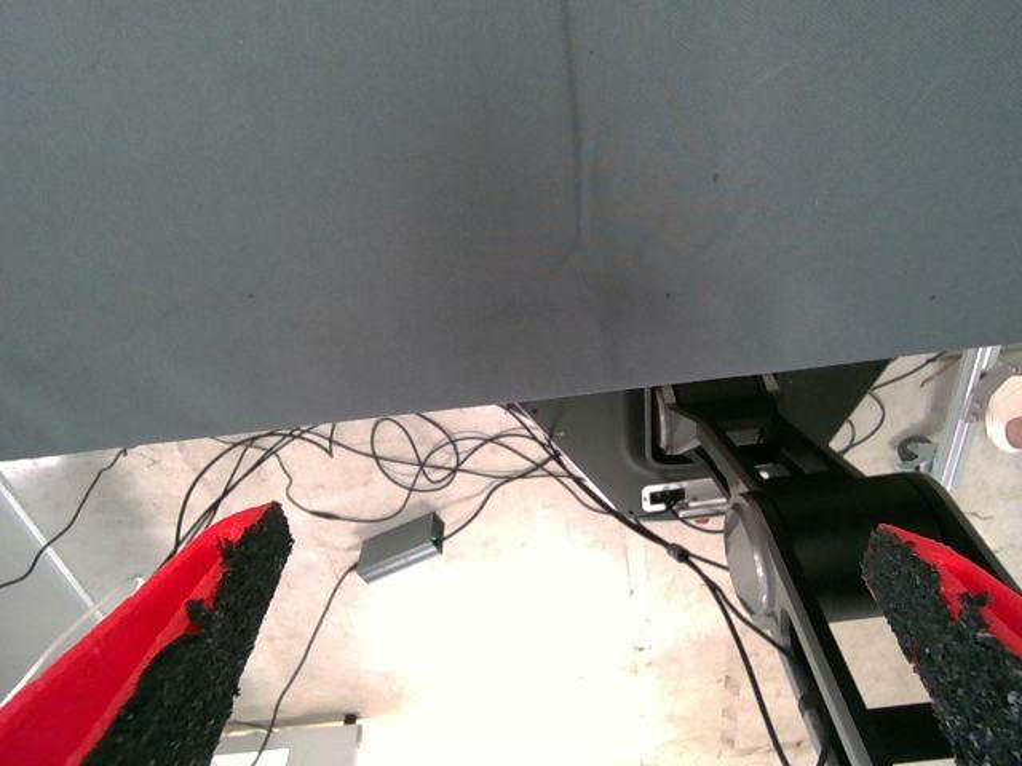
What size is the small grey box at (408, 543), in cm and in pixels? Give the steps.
Actual span ≈ 22.5 cm
Edge pixels: (356, 565), (443, 529)
Span in the image = √((443 − 356)² + (565 − 529)²) = 94 px
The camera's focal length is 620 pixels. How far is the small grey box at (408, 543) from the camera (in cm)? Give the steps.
Distance from the camera = focal length × actual span ÷ span in the image = 620 × 22.5 ÷ 94 = 148.4 cm
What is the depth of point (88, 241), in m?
0.217
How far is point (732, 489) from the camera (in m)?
0.691
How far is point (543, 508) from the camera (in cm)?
145.2
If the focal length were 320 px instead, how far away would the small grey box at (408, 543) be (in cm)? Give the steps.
Distance from the camera = focal length × actual span ÷ span in the image = 320 × 22.5 ÷ 94 = 76.6 cm
